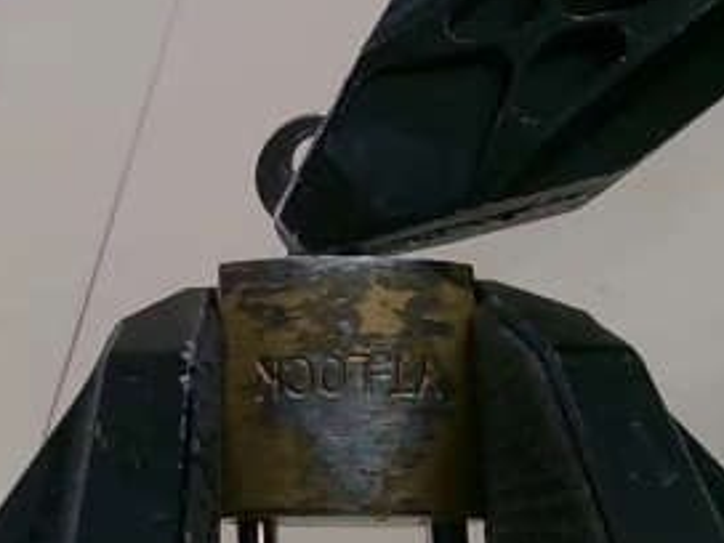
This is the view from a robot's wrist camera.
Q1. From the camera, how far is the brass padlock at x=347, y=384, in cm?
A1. 9.5

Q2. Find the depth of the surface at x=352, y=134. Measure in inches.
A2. 4.1

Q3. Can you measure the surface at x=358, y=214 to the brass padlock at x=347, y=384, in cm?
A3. 2.0

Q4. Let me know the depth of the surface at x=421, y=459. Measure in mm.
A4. 95

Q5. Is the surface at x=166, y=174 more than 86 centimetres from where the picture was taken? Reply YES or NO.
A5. NO

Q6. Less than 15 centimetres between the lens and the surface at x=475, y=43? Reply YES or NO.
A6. YES

